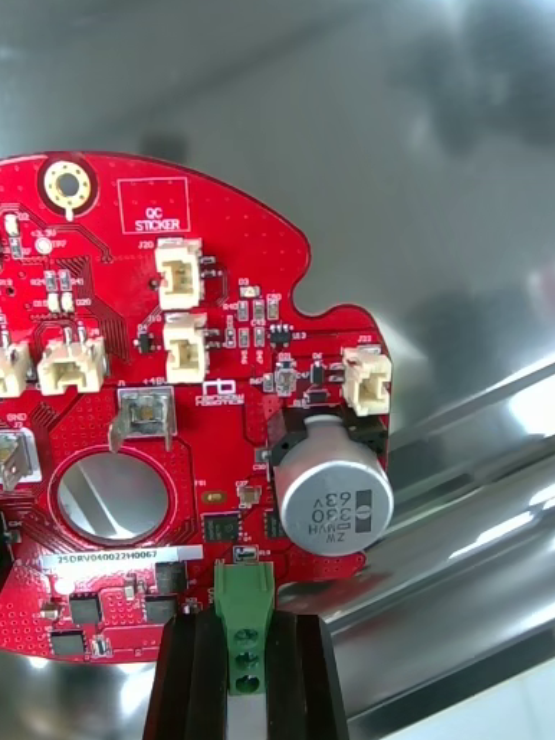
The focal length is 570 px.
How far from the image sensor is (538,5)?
0.403 feet

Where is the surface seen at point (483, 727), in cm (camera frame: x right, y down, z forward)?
(6.6, 11.5, 18.3)

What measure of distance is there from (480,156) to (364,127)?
0.093ft

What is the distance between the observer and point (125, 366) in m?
0.100

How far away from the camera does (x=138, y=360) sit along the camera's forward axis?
10.0cm

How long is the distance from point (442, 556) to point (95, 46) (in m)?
0.147

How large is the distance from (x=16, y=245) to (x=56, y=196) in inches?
0.42

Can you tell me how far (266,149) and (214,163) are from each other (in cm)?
1.2

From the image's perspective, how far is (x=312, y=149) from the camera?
12.3 centimetres

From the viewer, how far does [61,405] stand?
0.333 ft

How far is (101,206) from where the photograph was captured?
9.1 cm

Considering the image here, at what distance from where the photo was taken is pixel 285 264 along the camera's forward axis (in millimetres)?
98

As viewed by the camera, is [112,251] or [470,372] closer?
[112,251]

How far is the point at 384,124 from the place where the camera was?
0.124 meters

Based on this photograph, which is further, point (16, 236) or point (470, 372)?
point (470, 372)

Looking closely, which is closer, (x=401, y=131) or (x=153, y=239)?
(x=153, y=239)

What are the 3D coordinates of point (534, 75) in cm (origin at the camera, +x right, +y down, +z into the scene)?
(5.7, -6.6, 12.7)
